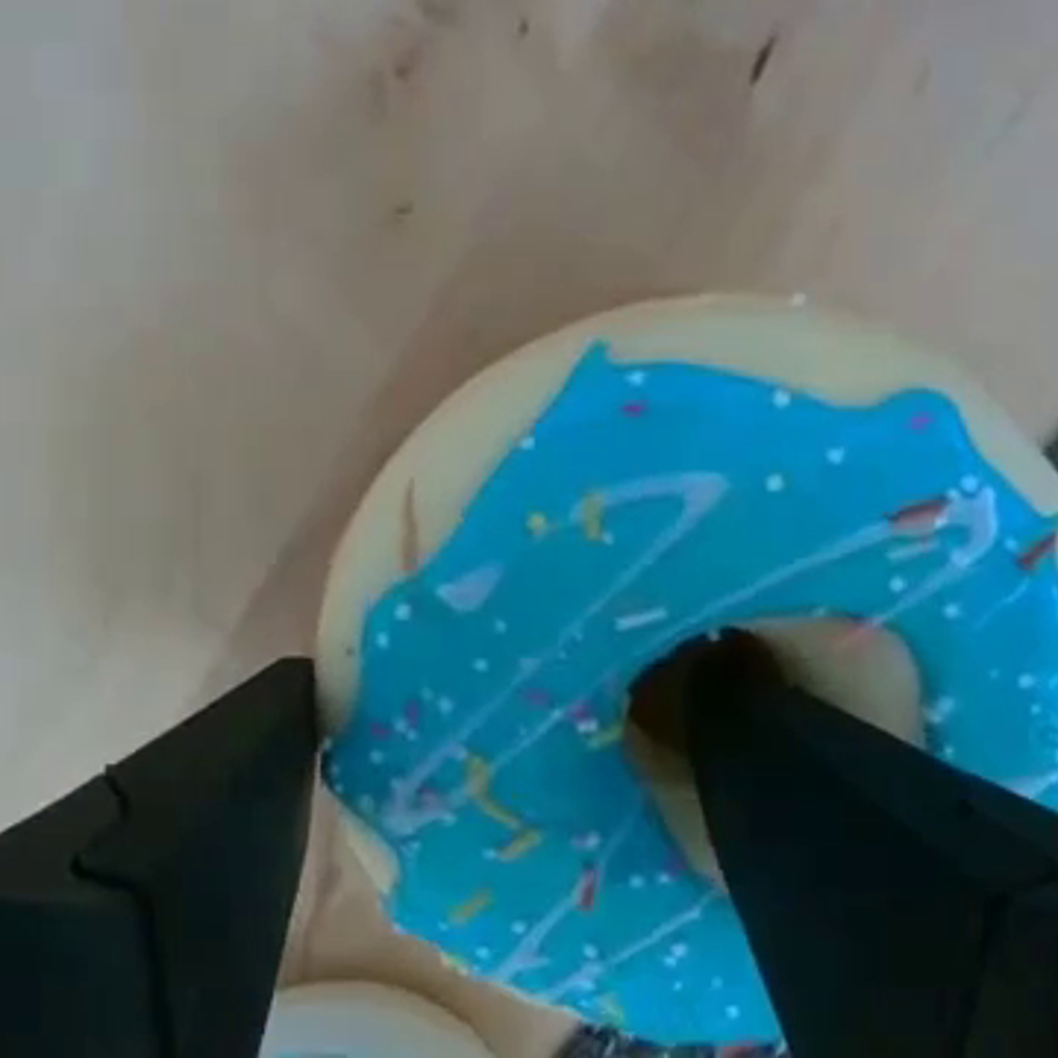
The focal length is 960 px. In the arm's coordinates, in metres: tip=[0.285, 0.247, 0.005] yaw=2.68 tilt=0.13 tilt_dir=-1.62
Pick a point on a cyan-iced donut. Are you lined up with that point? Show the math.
Cyan-iced donut: pixel (571, 771)
Where the gripper would land: (512, 705)
Offset right in the picture ≈ 0.005 m
Offset up in the picture ≈ 0.001 m
Picture right, in the arm's axes = (cos(yaw), sin(yaw)) = (cos(2.68), sin(2.68)) = (-0.895, 0.445)
Picture up, in the arm's axes = (-sin(yaw), cos(yaw)) = (-0.445, -0.895)
Move = offset right × picture right + offset up × picture up = 0.005 × (-0.895, 0.445) + 0.001 × (-0.445, -0.895) = (-0.005, 0.001) m
Target = tip + move = (0.285, 0.247) + (-0.005, 0.001) = (0.280, 0.248) m
Distance to move = √((-0.005)² + 0.001²) = 0.005 m
Lined up (within 0.02 m)? 0.005 < 0.02, so yes
